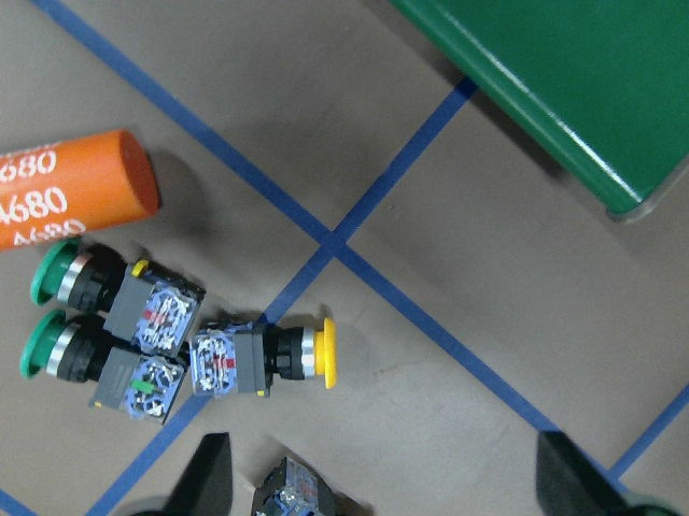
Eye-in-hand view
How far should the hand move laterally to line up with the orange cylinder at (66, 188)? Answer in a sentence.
Compared with the fingertips, the orange cylinder at (66, 188) sits off to the side by 14.1 cm left.
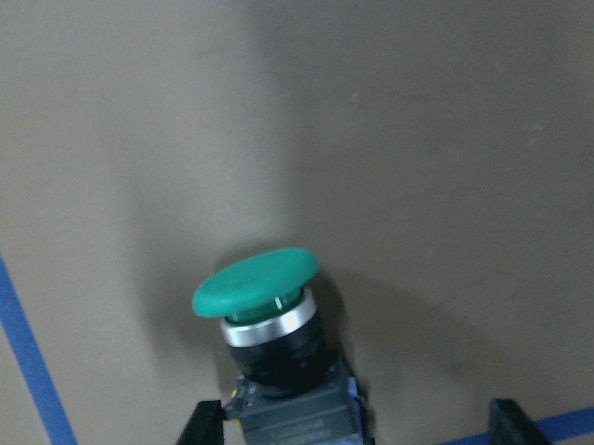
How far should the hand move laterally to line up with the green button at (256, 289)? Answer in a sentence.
Compared with the fingertips, the green button at (256, 289) sits off to the side by 3.0 cm left.
